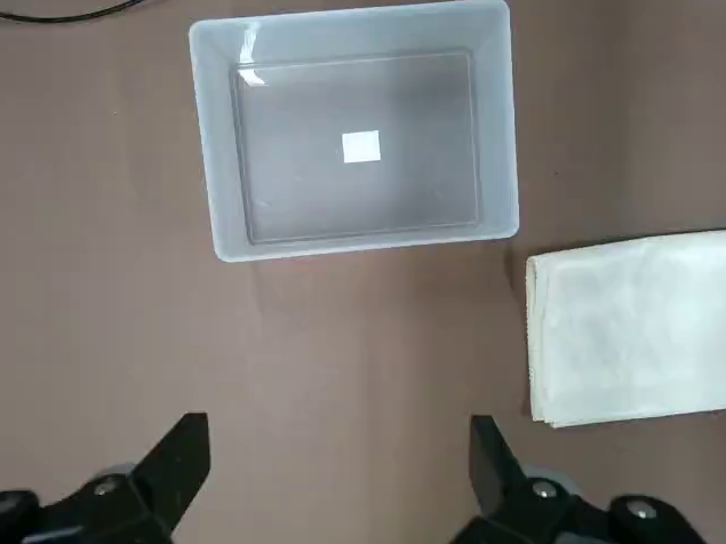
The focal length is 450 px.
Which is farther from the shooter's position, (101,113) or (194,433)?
(101,113)

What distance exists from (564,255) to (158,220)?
20.53 inches

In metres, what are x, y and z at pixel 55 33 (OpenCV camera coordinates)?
(-0.369, -0.286, 0.535)

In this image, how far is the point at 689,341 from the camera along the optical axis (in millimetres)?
582

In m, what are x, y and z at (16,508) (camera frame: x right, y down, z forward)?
(-0.071, 0.048, 0.090)

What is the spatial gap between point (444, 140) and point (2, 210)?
0.562 m

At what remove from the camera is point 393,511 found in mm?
611

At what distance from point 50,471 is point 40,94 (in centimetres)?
49.0

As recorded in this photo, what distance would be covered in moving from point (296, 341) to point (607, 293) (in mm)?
411

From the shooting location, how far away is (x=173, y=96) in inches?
21.51

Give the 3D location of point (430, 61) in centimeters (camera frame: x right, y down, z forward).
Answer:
(8.4, -26.1, 55.0)

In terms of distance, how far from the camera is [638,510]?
87 mm

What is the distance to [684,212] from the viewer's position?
57.6 cm

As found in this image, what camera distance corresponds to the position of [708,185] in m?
0.573

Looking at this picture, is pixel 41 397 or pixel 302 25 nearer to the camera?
pixel 302 25

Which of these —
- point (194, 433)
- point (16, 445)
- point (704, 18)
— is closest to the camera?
point (194, 433)

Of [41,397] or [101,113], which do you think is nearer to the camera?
[101,113]

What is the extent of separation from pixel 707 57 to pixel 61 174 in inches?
32.39

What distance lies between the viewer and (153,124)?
0.549 meters

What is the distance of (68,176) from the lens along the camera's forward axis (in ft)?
1.815

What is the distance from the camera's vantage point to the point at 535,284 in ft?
1.900

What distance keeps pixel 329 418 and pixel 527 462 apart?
0.927 ft

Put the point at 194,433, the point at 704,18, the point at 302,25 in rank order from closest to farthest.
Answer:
the point at 194,433 → the point at 302,25 → the point at 704,18
